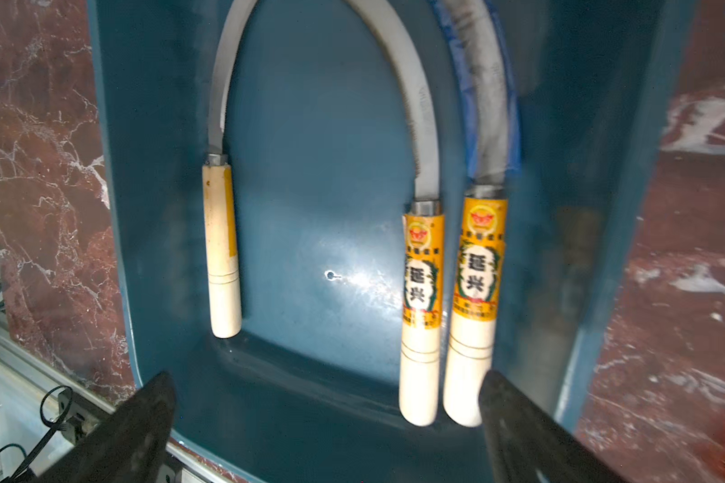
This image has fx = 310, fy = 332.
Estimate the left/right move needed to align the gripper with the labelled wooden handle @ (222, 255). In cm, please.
left: 7.9
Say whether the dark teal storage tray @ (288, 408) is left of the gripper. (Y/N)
Y
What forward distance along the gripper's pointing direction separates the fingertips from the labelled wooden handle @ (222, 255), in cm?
12.8
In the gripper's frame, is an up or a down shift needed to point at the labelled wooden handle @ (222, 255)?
down
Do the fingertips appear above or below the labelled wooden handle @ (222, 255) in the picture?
below
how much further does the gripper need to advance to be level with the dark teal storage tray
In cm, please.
8.1
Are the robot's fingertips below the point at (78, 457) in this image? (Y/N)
N
